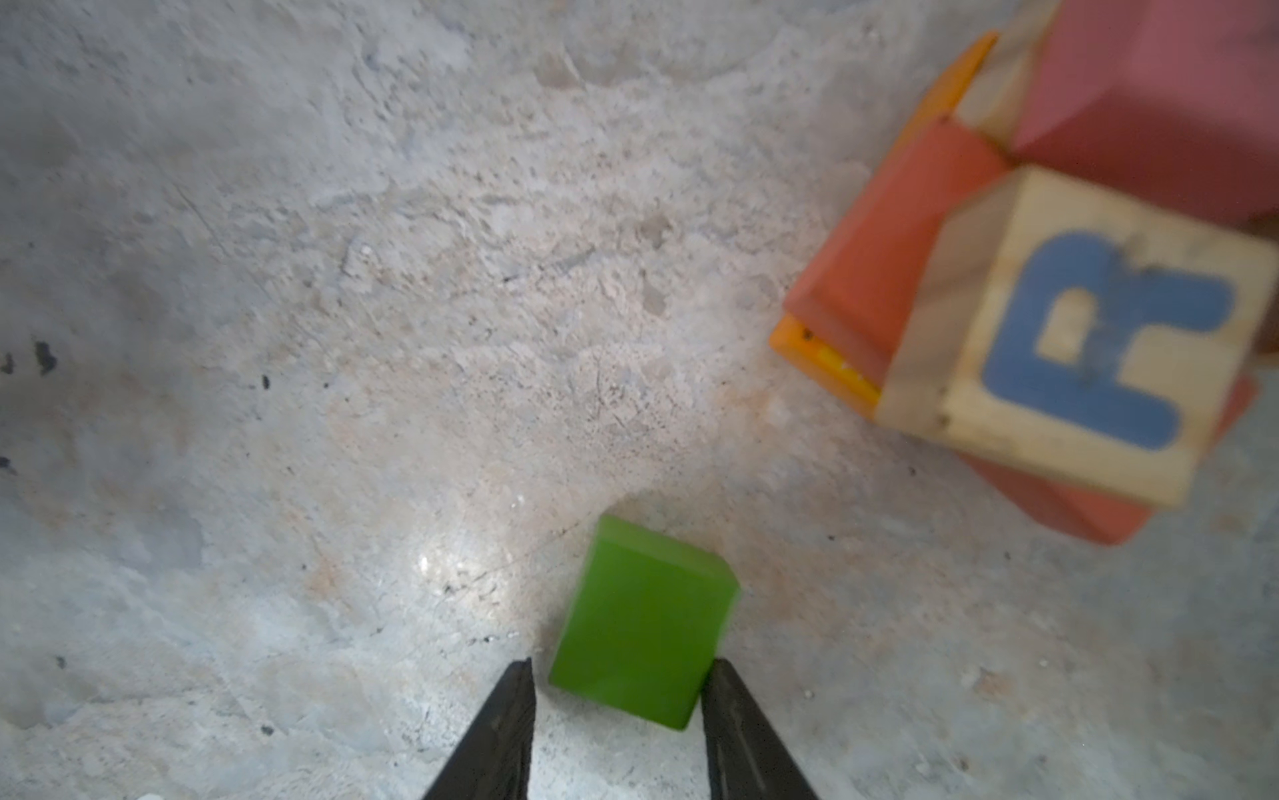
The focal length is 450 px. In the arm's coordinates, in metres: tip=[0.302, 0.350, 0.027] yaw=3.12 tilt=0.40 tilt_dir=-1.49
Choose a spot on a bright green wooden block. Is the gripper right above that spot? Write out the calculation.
Bright green wooden block: at (647, 624)
Spot straight below the gripper: (611, 689)
Error right in the image ≈ 0.008 m
Error up in the image ≈ 0.016 m
Image right, in the arm's axes = (cos(yaw), sin(yaw)) = (cos(3.12), sin(3.12)) = (-1.000, 0.022)
Image up, in the arm's axes = (-sin(yaw), cos(yaw)) = (-0.022, -1.000)
Move = error right × image right + error up × image up = 0.008 × (-1.000, 0.022) + 0.016 × (-0.022, -1.000) = (-0.008, -0.016) m
Target = tip + move = (0.302, 0.350) + (-0.008, -0.016) = (0.294, 0.334) m
Length of the move = √((-0.008)² + (-0.016)²) = 0.018 m
Lined up (within 0.02 m)? 0.018 < 0.02, so yes
